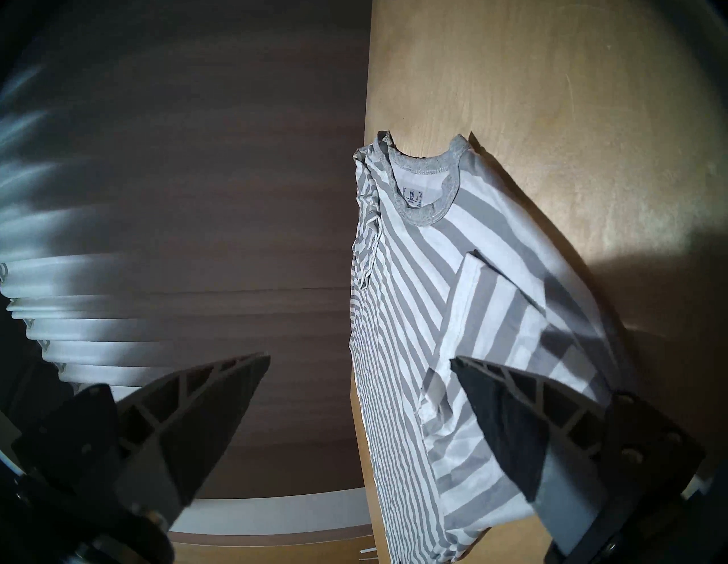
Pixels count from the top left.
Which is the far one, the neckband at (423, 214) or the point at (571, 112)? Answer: the neckband at (423, 214)
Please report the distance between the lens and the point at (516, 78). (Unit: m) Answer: 0.13 meters
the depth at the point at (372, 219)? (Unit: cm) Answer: 41 centimeters
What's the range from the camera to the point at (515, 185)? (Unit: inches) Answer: 6 inches
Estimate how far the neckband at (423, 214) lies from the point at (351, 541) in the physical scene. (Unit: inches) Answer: 75 inches
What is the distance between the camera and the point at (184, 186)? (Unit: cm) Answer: 97 centimeters
